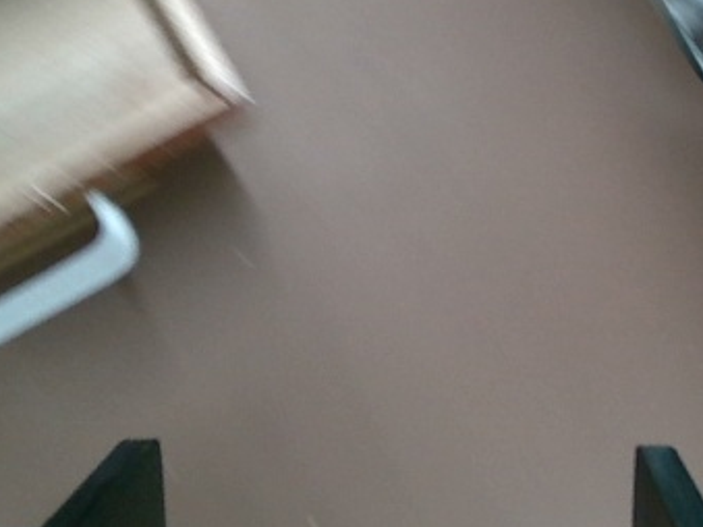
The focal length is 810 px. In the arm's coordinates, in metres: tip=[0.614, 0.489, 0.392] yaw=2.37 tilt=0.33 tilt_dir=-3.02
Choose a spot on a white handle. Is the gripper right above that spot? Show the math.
White handle: pixel (96, 264)
Going straight down, the gripper lands at: (316, 340)
Offset right in the picture ≈ -0.112 m
Offset up in the picture ≈ 0.048 m
Picture right, in the arm's axes = (cos(yaw), sin(yaw)) = (cos(2.37), sin(2.37)) = (-0.717, 0.697)
Picture up, in the arm's axes = (-sin(yaw), cos(yaw)) = (-0.697, -0.717)
Move = offset right × picture right + offset up × picture up = -0.112 × (-0.717, 0.697) + 0.048 × (-0.697, -0.717) = (0.047, -0.112) m
Target = tip + move = (0.614, 0.489) + (0.047, -0.112) = (0.661, 0.377) m
Distance to move = √(0.047² + (-0.112)²) = 0.121 m
Lined up (within 0.02 m)? 0.121 ≥ 0.02, so no
